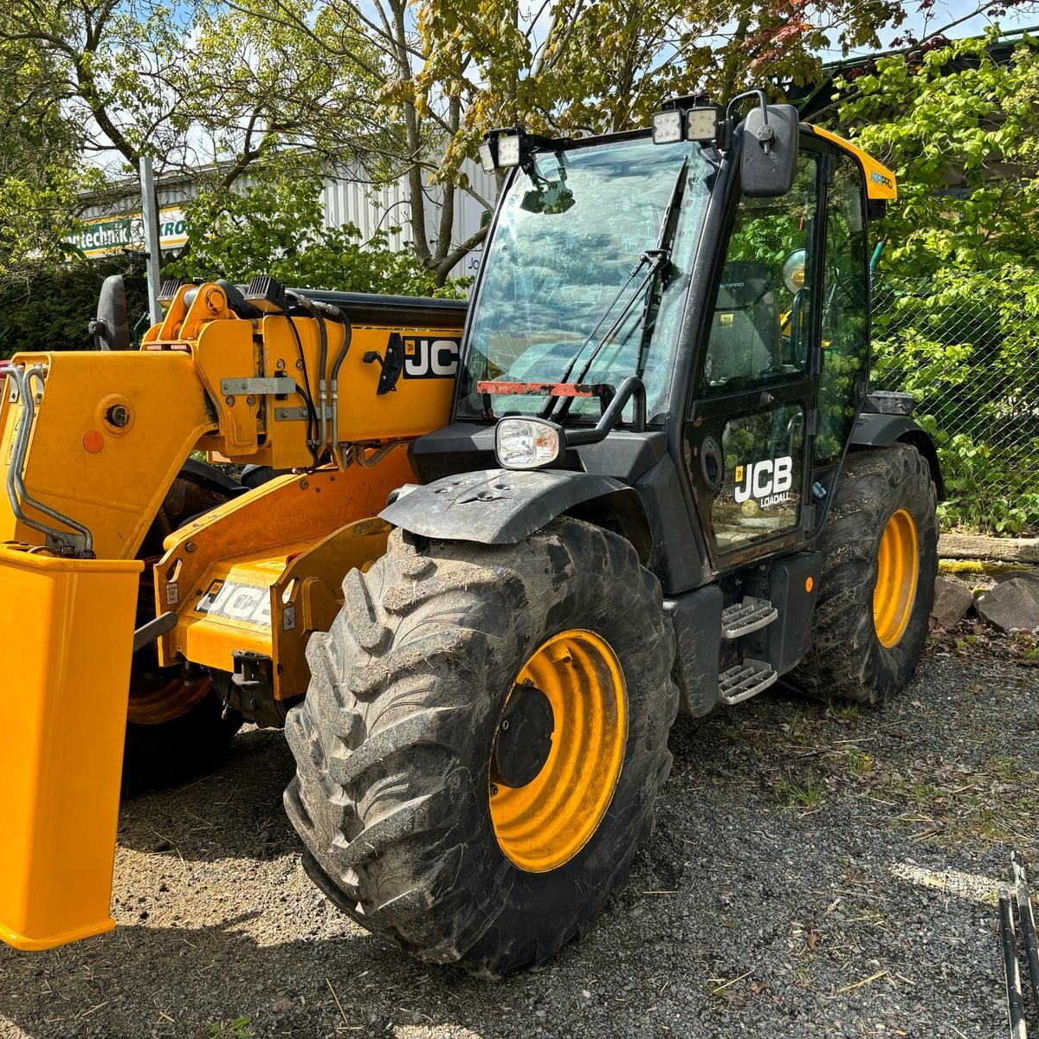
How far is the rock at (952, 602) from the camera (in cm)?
657.4
